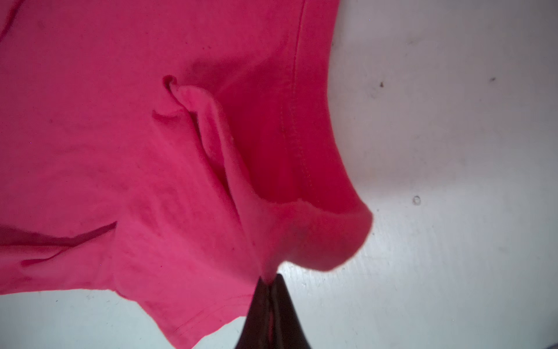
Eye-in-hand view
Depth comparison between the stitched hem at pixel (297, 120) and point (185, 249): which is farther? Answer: point (185, 249)
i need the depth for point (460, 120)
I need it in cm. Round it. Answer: 11
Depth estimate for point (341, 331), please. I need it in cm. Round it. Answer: 15
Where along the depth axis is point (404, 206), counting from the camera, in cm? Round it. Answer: 13
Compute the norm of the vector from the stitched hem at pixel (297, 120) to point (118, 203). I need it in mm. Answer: 185
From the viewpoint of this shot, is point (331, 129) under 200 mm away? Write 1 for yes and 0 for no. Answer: 1
